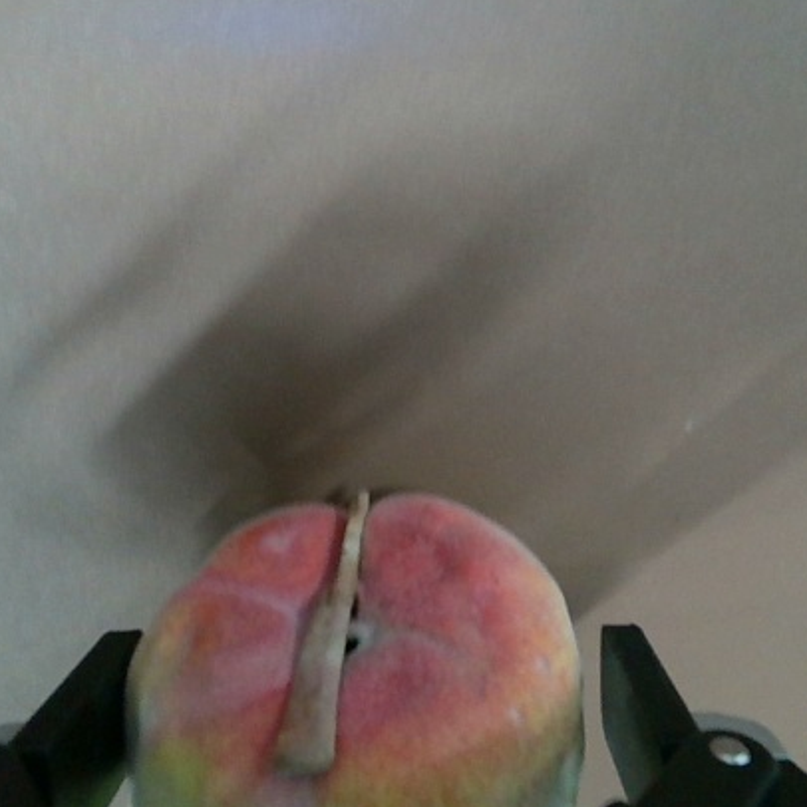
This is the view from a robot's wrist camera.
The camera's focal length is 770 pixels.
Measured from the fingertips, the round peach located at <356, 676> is 47mm away.
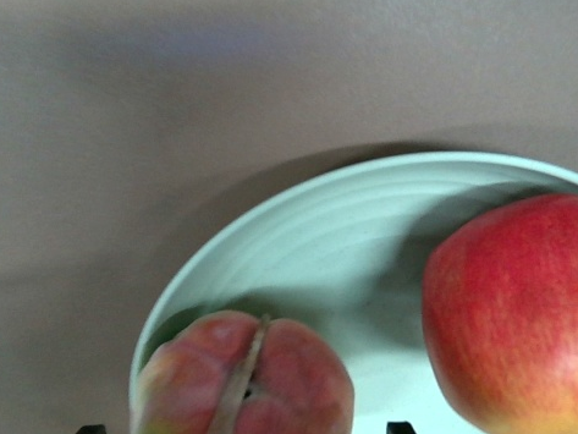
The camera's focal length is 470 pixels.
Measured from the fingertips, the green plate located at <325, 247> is 73mm away.
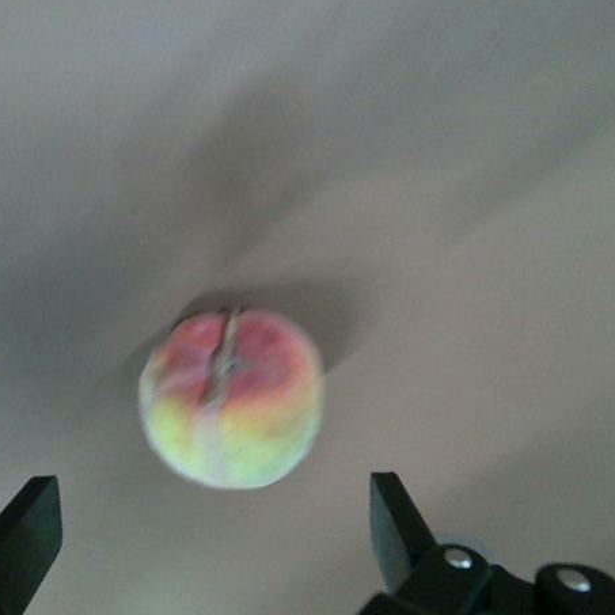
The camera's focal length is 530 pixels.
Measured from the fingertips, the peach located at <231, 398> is 53mm away.
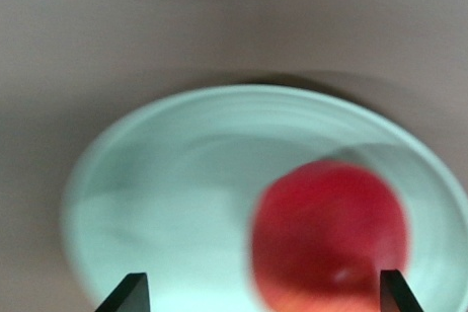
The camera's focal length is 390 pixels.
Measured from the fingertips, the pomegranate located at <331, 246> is 34mm away.
